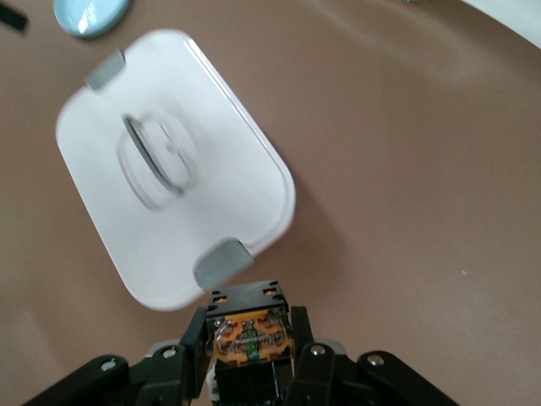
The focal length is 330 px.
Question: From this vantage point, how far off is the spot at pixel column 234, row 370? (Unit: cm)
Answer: 12.1 cm

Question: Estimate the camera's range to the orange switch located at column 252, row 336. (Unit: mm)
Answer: 127 mm

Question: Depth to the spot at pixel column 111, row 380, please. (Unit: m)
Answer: 0.102 m

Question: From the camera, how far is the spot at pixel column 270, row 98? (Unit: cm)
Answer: 54.0 cm

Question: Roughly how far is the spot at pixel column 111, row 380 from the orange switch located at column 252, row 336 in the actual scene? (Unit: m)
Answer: 0.050 m

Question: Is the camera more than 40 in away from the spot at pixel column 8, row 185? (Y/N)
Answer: N

